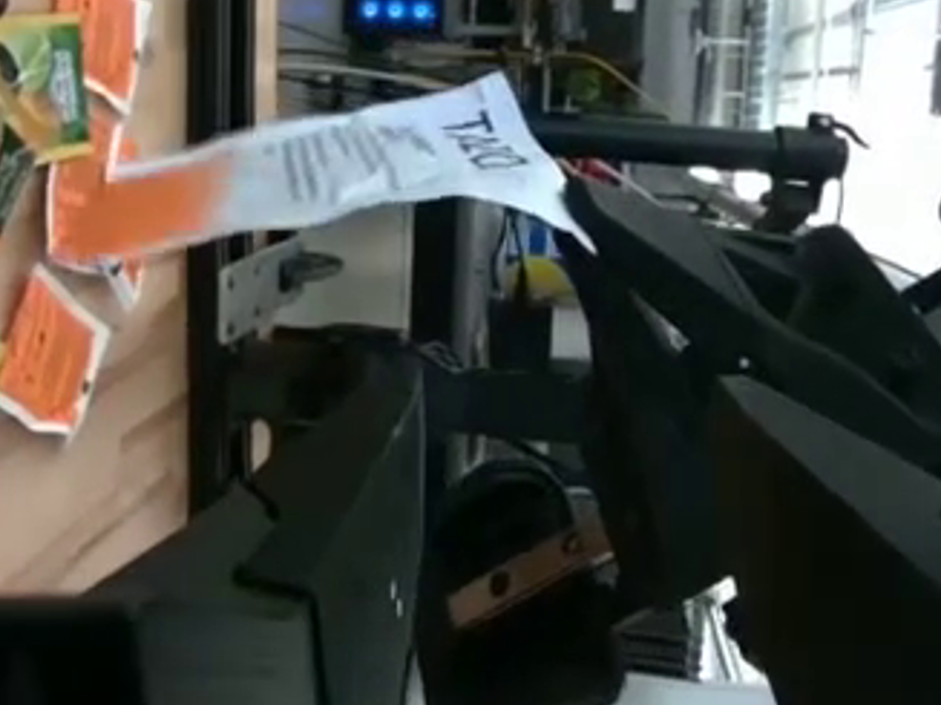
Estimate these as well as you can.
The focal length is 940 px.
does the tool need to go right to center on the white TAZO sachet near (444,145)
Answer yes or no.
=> No.
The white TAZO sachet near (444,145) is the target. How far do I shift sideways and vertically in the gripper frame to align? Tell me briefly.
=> Move 18 millimetres to the left and 20 millimetres up.
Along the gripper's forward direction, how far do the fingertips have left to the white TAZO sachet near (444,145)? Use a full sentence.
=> Measured along the approach axis, the fingertips are short of the white TAZO sachet near (444,145) by 49 millimetres.
